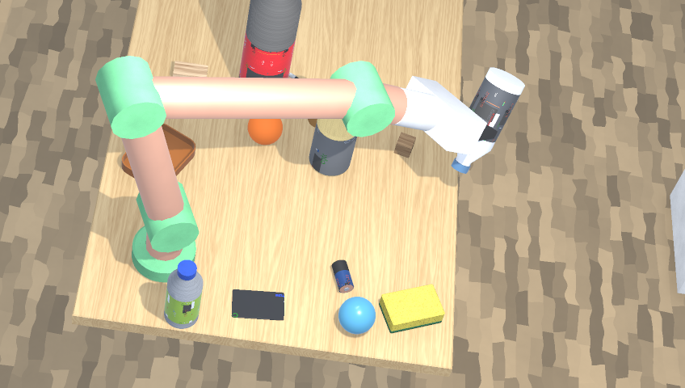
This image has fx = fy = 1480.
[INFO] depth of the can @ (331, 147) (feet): 8.4
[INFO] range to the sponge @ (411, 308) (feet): 8.0
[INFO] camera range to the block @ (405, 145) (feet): 8.7
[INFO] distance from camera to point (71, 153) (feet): 11.3
